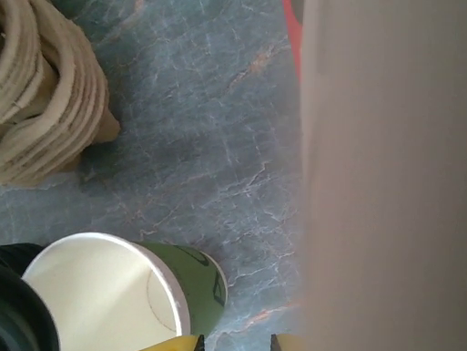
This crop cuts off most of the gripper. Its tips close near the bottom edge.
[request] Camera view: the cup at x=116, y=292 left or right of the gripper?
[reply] left
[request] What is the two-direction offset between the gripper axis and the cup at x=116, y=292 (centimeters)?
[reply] 7.9 cm to the left and 7.3 cm down
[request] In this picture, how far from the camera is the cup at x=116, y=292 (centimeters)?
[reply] around 23.1 cm
